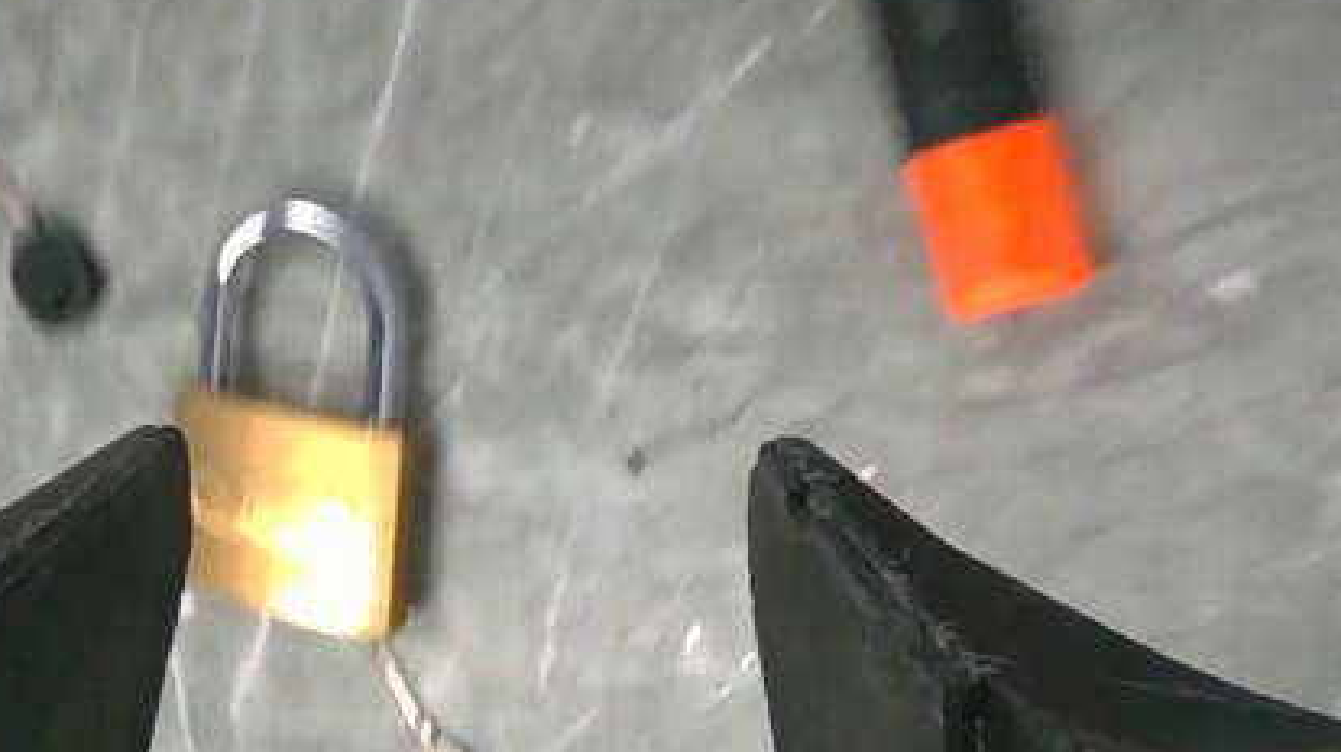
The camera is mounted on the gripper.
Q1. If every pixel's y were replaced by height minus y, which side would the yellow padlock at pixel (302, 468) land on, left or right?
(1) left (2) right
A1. (1) left

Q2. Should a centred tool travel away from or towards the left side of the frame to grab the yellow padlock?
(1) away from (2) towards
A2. (2) towards

